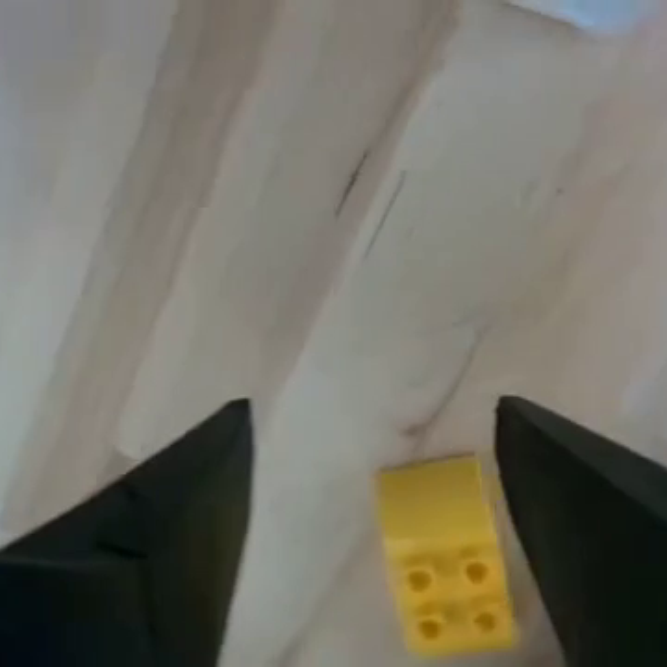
Compared with the jaws, the yellow plastic block located at (x=447, y=573) is off to the right.
On the wrist cam picture, the yellow plastic block located at (x=447, y=573) is away from where the fingers aim, vertically, by 68 millimetres down.
For the fingertips to be even with the yellow plastic block located at (x=447, y=573), the arm must advance 39 millimetres.
